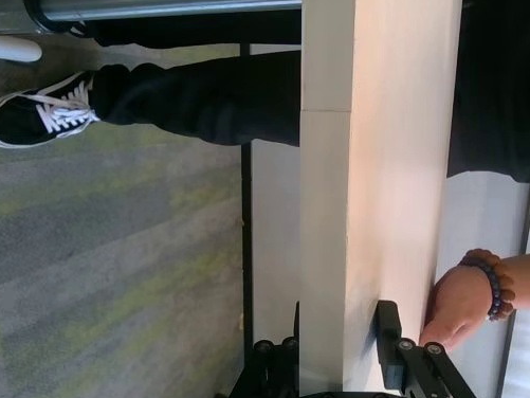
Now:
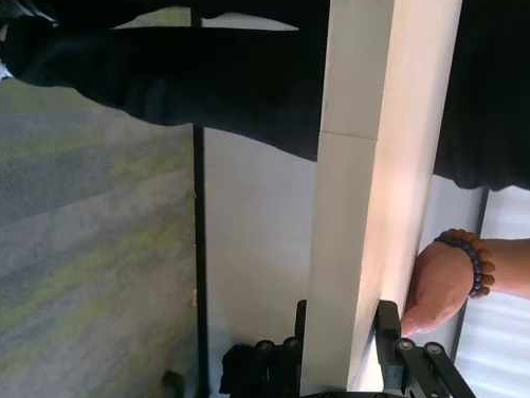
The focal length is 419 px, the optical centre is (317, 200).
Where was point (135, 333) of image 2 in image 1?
[189, 356]
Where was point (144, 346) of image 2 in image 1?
[196, 368]
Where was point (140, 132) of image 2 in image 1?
[195, 165]
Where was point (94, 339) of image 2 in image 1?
[154, 360]
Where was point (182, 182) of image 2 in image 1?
[231, 211]
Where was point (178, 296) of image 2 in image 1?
[227, 320]
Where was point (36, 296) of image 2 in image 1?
[107, 318]
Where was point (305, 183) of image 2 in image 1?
hidden
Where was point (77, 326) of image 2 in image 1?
[140, 347]
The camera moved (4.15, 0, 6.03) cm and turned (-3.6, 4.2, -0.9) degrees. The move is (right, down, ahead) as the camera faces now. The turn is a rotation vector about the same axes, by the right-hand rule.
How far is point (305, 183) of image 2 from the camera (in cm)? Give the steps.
In image 1: hidden, so can't triangulate
Estimated depth ~ 140.0 cm
